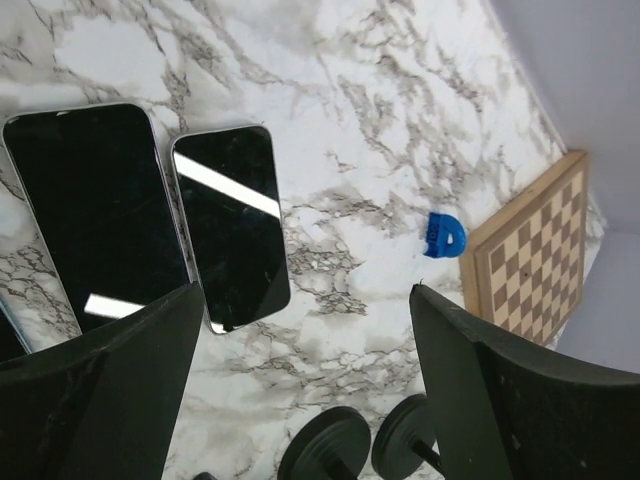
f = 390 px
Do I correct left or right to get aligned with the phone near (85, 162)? Left, I think.
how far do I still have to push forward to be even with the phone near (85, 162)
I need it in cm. About 8.8 cm, forward only.
